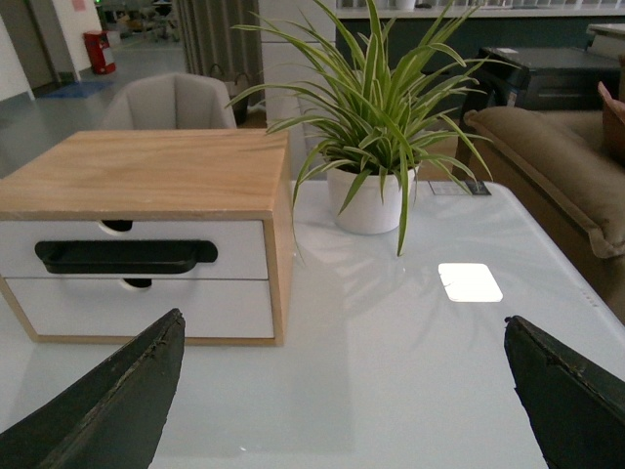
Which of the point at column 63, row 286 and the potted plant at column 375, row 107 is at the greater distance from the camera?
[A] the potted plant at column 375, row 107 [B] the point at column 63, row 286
[A] the potted plant at column 375, row 107
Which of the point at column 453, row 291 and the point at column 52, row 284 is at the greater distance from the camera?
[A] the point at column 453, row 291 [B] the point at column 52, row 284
[A] the point at column 453, row 291
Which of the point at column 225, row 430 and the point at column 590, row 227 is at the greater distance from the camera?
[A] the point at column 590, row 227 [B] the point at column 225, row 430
[A] the point at column 590, row 227
